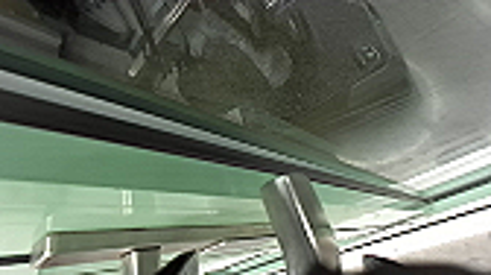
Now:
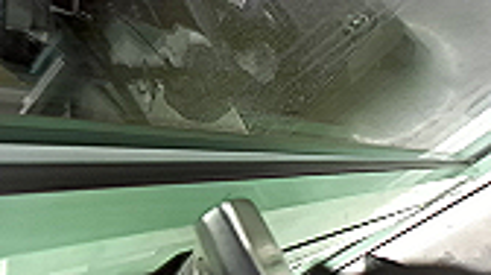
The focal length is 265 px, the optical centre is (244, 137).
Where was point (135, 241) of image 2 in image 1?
[234, 202]
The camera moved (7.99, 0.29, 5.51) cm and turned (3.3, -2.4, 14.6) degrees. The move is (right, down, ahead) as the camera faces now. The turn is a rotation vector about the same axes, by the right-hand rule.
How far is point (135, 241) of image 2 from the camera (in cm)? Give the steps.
Same point in image 1: (234, 202)
Lens distortion: small
Without the rotation = (234, 202) rotated by (-3.3, 2.4, -14.6) degrees = (264, 217)
Disparity in x = 264 - 135 = 129 px
Pixels from centre = 264 - 244 = 20 px
Depth = (focal length · move right - pixels from centre · move ahead) / disparity = (265 · 7.99 - 20 · 5.51) / 129 = (2117.35 - 110.2) / 129 = 2007.15 / 129 = 15.6 cm
